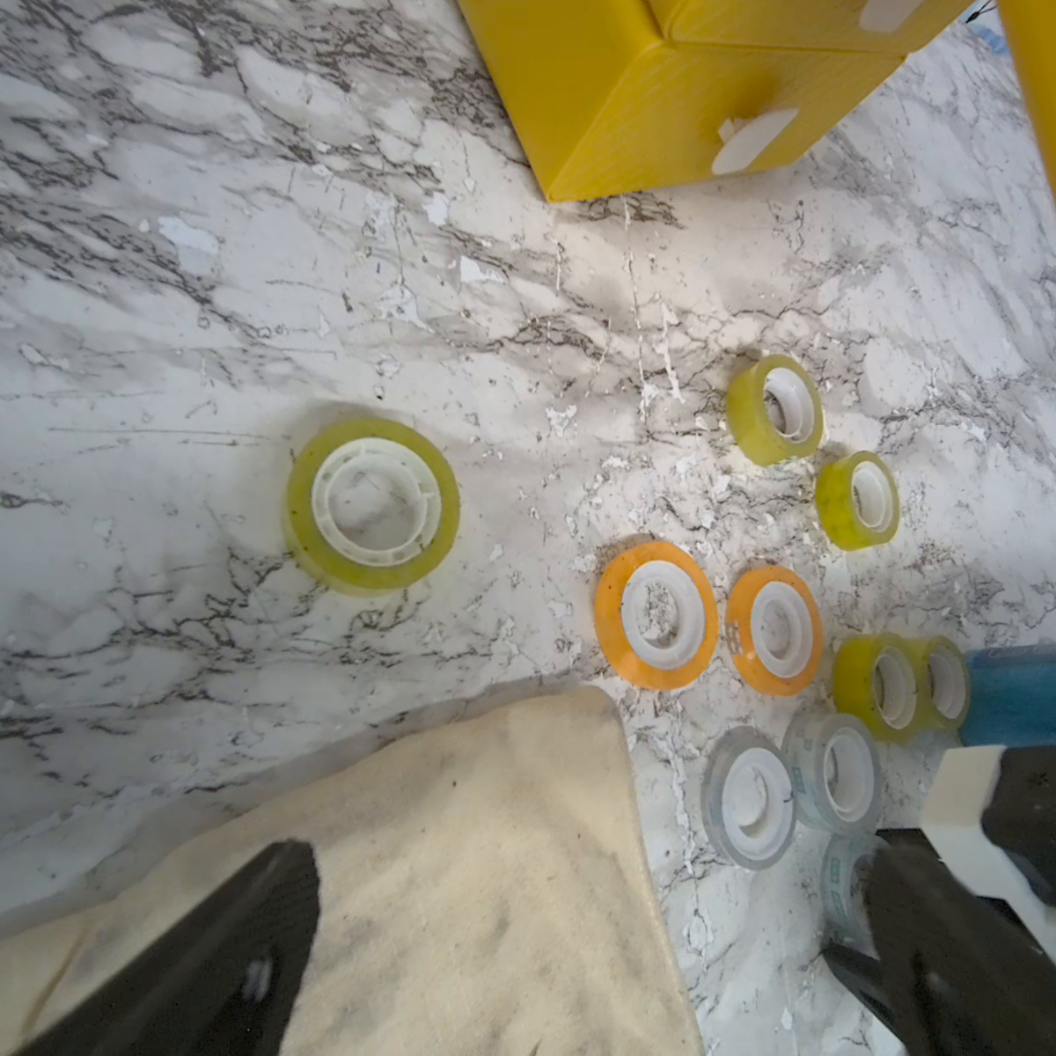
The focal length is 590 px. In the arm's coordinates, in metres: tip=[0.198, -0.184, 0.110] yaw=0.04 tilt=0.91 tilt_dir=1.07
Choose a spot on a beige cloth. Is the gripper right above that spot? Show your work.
Beige cloth: pixel (471, 868)
Going straight down, the gripper lands at: (420, 807)
Gap right in the picture ≈ 0.018 m
Gap up in the picture ≈ -0.017 m
Picture right, in the arm's axes = (cos(yaw), sin(yaw)) = (cos(0.04), sin(0.04)) = (0.999, 0.040)
Picture up, in the arm's axes = (-sin(yaw), cos(yaw)) = (-0.040, 0.999)
Move = gap right × picture right + gap up × picture up = 0.018 × (0.999, 0.040) + (-0.017) × (-0.040, 0.999) = (0.019, -0.016) m
Target = tip + move = (0.198, -0.184) + (0.019, -0.016) = (0.217, -0.200) m
Distance to move = √(0.019² + (-0.016)²) = 0.025 m
Lined up (within 0.02 m)? 0.025 ≥ 0.02, so no
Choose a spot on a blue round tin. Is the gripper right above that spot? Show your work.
Blue round tin: pixel (1045, 685)
Going straight down, the gripper lands at: (420, 807)
Gap right in the picture ≈ 0.306 m
Gap up in the picture ≈ 0.036 m
Picture right, in the arm's axes = (cos(yaw), sin(yaw)) = (cos(0.04), sin(0.04)) = (0.999, 0.040)
Picture up, in the arm's axes = (-sin(yaw), cos(yaw)) = (-0.040, 0.999)
Move = gap right × picture right + gap up × picture up = 0.306 × (0.999, 0.040) + 0.036 × (-0.040, 0.999) = (0.304, 0.048) m
Target = tip + move = (0.198, -0.184) + (0.304, 0.048) = (0.502, -0.136) m
Distance to move = √(0.304² + 0.048²) = 0.308 m
Lined up (within 0.02 m)? 0.308 ≥ 0.02, so no
